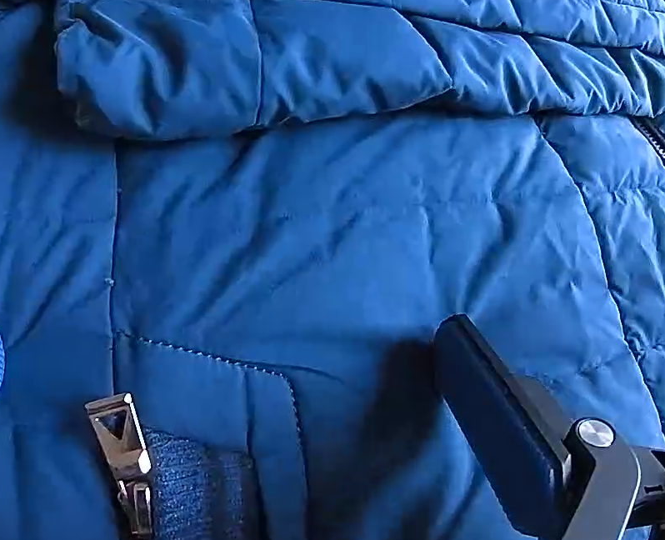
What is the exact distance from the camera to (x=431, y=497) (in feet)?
0.330

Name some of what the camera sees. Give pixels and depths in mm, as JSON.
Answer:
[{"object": "large blue quilted jacket", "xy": [383, 174], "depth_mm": 132}]

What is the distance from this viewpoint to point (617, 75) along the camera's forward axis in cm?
16.6

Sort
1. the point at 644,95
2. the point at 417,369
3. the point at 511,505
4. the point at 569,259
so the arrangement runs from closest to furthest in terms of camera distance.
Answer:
the point at 511,505
the point at 417,369
the point at 569,259
the point at 644,95

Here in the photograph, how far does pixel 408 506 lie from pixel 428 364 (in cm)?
3.2

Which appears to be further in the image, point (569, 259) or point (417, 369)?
point (569, 259)

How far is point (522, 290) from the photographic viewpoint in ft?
0.412

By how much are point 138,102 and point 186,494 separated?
0.292 ft

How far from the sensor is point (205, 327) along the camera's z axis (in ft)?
0.353

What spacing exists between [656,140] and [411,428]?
0.156 meters

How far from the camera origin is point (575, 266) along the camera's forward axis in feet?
0.436

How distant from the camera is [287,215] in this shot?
122 millimetres

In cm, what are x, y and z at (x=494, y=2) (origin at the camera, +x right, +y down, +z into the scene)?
(5.9, -8.6, 15.1)

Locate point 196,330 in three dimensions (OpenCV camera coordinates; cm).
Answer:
(-2.9, 1.3, 10.7)

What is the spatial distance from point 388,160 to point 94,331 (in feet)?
0.279

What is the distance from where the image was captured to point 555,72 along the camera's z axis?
15.6 centimetres

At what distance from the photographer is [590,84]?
0.161 meters

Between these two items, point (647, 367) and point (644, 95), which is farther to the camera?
point (644, 95)
